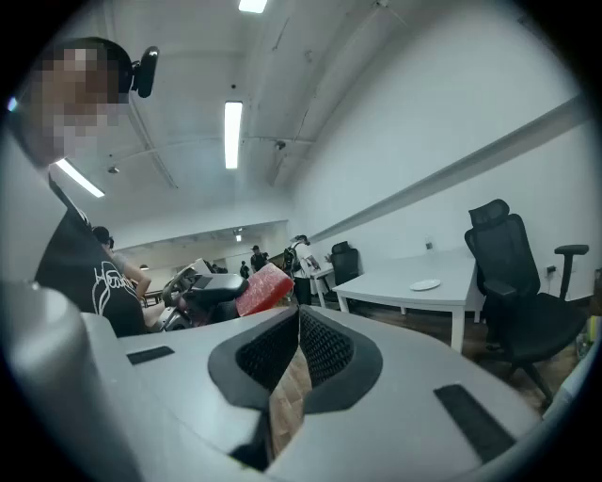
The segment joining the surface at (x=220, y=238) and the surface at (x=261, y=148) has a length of 386cm.
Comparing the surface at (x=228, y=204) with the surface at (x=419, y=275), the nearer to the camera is the surface at (x=419, y=275).
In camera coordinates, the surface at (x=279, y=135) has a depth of 214cm.
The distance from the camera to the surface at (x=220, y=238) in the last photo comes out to 496cm.
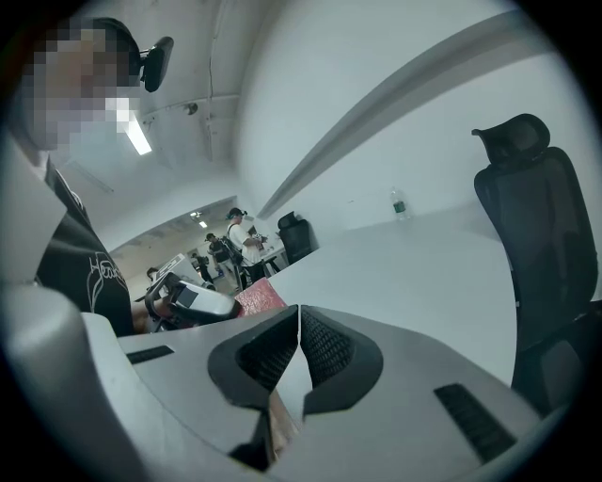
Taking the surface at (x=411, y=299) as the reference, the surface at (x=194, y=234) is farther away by 403cm.
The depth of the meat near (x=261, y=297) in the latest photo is 14cm.
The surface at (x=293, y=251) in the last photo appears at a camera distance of 181cm.
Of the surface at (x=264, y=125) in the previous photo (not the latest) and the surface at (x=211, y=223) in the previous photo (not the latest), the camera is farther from the surface at (x=211, y=223) in the previous photo (not the latest).
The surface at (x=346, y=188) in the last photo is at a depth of 108cm.
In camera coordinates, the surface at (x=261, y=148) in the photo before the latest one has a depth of 237cm.
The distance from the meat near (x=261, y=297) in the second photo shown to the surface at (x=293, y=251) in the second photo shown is 168cm.
